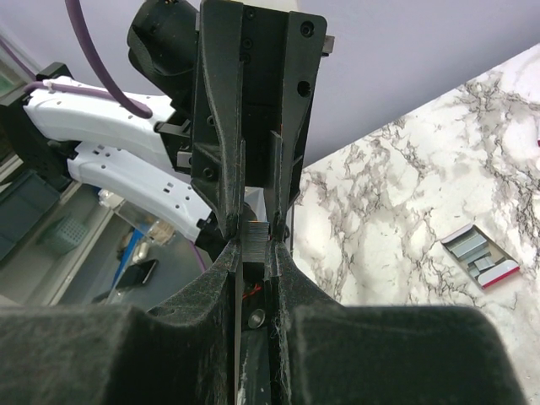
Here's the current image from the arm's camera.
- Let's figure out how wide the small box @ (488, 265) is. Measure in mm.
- 42 mm
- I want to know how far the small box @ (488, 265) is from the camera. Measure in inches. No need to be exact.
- 13 in
